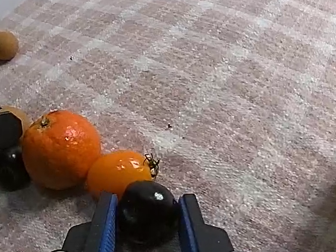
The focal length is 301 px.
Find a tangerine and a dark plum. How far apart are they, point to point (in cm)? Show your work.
Tangerine: pixel (60, 148), depth: about 12.9 cm
Dark plum: pixel (148, 218), depth: about 10.8 cm
Difference in the image plane: about 4.5 cm
Depth difference = 12.9 - 10.8 = 2.1 cm
Total distance = sqrt(difference in the image plane^2 + depth difference^2) = sqrt(4.5^2 + 2.1^2) = 5.0 cm
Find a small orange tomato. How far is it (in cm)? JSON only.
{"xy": [119, 172], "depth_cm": 12.6}
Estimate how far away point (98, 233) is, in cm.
9.2
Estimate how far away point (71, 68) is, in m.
0.20
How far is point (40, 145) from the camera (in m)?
0.13
